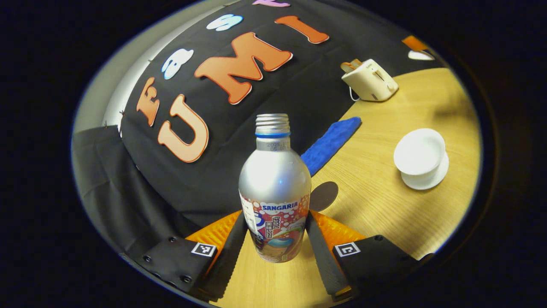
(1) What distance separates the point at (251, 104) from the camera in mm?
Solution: 488 mm
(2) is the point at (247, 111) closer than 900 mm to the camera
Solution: yes
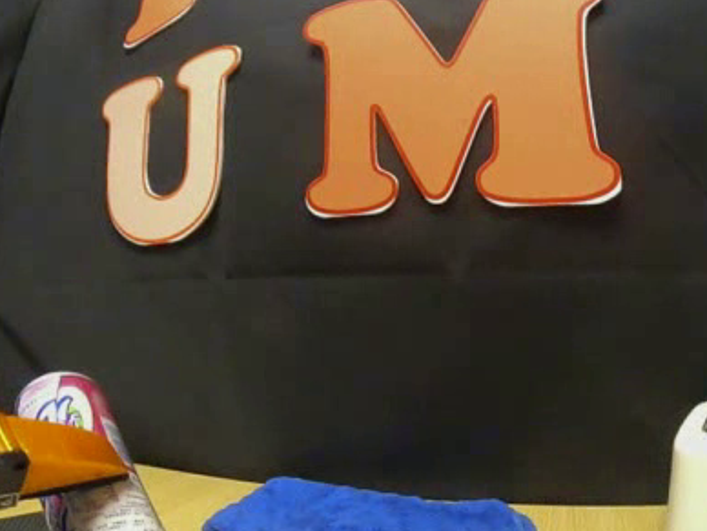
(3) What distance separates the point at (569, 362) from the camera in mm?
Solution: 569 mm
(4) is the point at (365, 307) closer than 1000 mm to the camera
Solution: yes
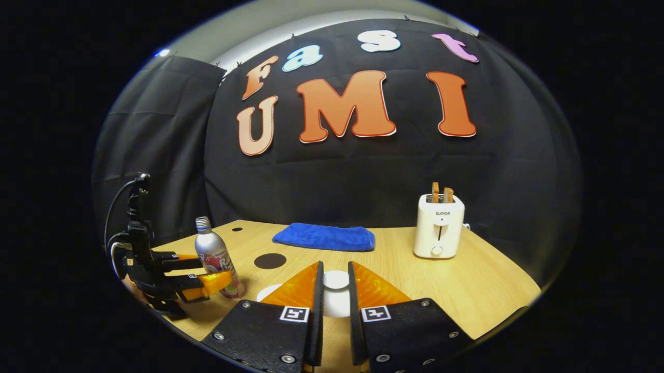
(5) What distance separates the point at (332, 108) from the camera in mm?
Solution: 564 mm
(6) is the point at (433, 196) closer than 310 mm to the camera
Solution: no
